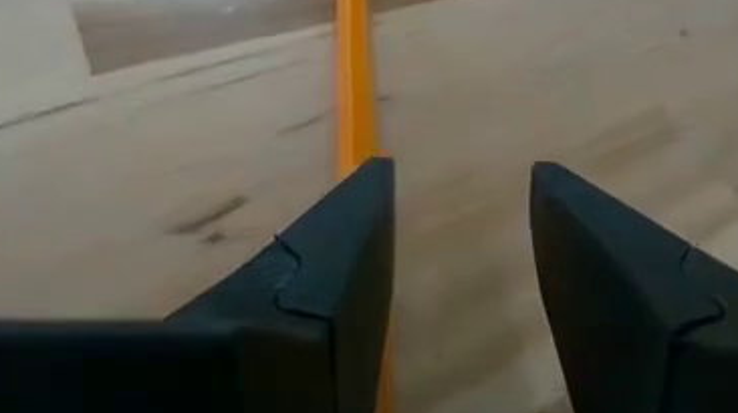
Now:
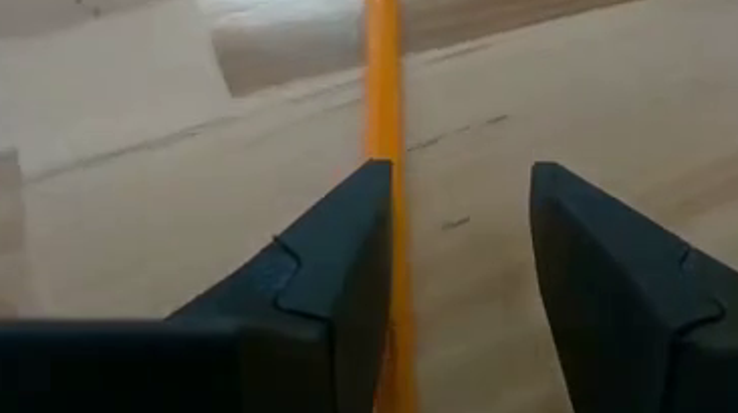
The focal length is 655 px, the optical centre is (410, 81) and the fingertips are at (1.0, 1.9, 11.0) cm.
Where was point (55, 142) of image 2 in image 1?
out of view
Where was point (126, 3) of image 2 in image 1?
out of view
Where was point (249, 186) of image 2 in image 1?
[109, 171]
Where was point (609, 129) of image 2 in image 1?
[488, 109]
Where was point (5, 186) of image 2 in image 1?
out of view
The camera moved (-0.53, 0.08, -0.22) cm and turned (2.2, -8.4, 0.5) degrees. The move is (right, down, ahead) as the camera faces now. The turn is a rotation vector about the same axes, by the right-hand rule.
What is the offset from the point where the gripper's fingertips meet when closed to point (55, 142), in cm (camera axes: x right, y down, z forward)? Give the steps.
Same point in image 1: out of view, so can't triangulate
Depth: about 12.4 cm
Right of the camera = (x - centre x) * depth / focal length = (55 - 410) * 12.4 / 655 = -6.7 cm
Down from the camera = (y - centre y) * depth / focal length = (142 - 81) * 12.4 / 655 = 1.2 cm
Offset = (right, down, depth) - fingertips = (-6.7, 1.2, 12.4) - (1.0, 1.9, 11.0) = (-7.7, -0.7, 1.4) cm
If I closed now, would that point be between the fingertips? no
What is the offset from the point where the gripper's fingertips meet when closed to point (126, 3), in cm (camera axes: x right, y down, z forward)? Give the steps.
Same point in image 1: out of view, so can't triangulate
Depth: about 15.2 cm
Right of the camera = (x - centre x) * depth / focal length = (126 - 410) * 15.2 / 655 = -6.6 cm
Down from the camera = (y - centre y) * depth / focal length = (3 - 81) * 15.2 / 655 = -1.8 cm
Offset = (right, down, depth) - fingertips = (-6.6, -1.8, 15.2) - (1.0, 1.9, 11.0) = (-7.6, -3.7, 4.2) cm
If I closed now, would that point be between the fingertips? no
